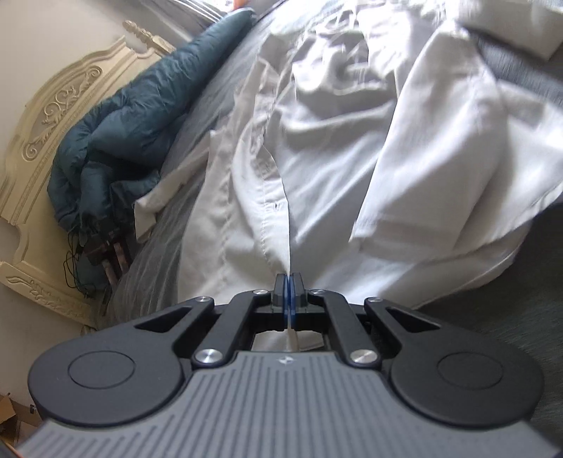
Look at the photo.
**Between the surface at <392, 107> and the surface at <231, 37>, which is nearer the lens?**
the surface at <392, 107>

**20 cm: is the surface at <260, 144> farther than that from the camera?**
yes

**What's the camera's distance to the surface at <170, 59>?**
approx. 98.9 cm

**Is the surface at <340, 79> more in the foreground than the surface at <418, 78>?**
no

